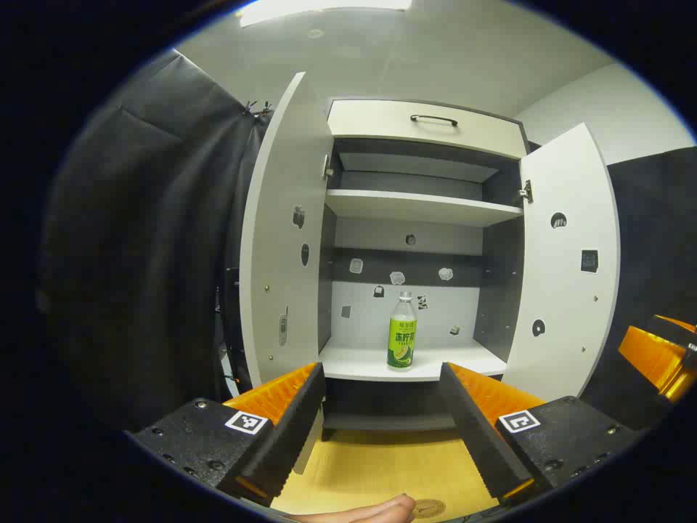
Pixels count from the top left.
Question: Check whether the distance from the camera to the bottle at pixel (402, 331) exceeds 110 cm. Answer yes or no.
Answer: No

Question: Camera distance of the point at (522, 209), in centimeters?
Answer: 42.1 cm

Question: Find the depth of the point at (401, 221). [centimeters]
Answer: 69.8 cm

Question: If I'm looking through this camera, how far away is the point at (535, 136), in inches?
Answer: 55.2 in

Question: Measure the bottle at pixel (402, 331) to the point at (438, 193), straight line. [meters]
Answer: 0.514 m

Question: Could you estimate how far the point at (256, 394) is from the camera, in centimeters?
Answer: 10.0 cm

